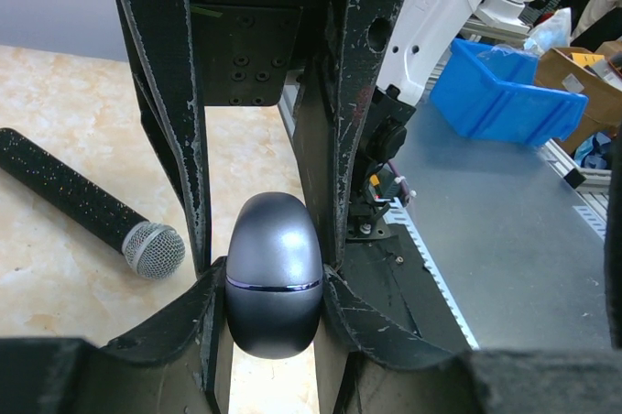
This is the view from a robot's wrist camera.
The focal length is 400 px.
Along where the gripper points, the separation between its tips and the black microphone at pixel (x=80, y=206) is 16 centimetres.
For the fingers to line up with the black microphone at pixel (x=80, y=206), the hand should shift 18 centimetres to the left.
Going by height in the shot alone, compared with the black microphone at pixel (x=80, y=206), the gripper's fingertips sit lower.
